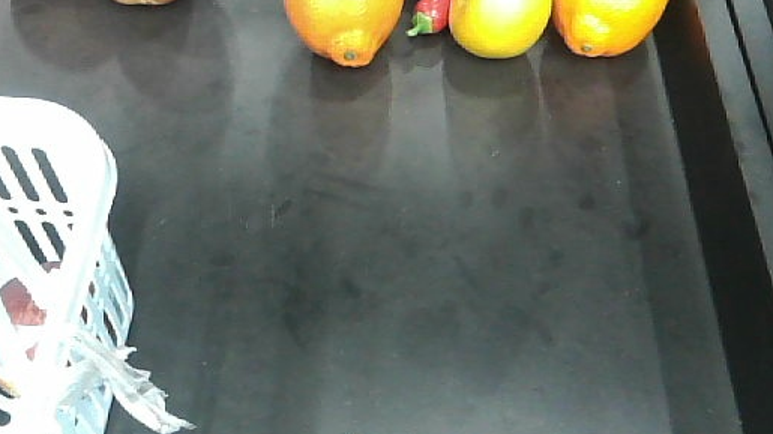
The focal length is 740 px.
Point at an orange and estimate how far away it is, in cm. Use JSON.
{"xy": [344, 17], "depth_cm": 57.0}
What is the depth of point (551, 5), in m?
0.62
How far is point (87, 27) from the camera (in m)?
0.64
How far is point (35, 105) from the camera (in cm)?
38.9
